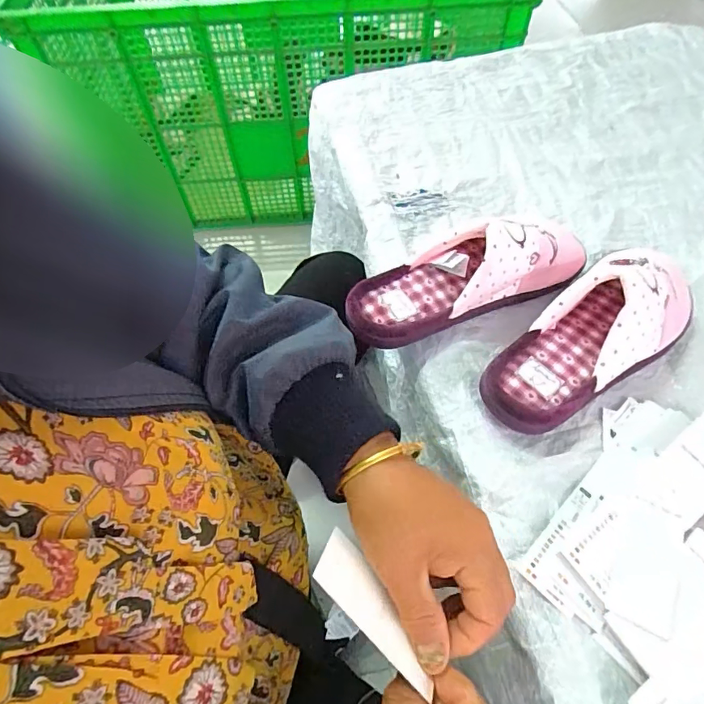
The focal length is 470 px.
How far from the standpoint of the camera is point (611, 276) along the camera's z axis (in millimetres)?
375

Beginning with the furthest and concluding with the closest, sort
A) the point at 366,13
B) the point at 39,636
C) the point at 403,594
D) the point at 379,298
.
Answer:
the point at 366,13 > the point at 379,298 > the point at 403,594 > the point at 39,636

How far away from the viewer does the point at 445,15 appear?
2.942ft

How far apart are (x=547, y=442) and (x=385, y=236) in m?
0.275

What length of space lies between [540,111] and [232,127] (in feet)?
2.244

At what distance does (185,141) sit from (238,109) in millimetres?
144

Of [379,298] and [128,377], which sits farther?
[379,298]

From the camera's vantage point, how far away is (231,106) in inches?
39.49

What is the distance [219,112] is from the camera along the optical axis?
1002 mm

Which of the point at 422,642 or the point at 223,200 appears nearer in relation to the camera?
the point at 422,642

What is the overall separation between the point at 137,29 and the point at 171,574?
965 mm

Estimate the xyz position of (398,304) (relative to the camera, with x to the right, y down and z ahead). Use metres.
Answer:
(0.043, -0.044, 0.435)

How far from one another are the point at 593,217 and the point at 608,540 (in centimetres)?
35.4

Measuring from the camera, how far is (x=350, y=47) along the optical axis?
36.76 inches

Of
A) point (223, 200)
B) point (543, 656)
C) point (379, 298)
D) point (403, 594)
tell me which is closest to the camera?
point (403, 594)

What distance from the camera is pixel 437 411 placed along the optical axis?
0.410m

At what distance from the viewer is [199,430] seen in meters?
0.275

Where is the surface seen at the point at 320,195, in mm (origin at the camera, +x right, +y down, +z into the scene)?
(-47, -230, 687)

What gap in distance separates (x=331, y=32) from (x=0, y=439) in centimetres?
97.5

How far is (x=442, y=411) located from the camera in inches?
16.07

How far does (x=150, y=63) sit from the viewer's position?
0.881 metres

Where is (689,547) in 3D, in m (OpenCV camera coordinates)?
(0.235, 0.136, 0.326)
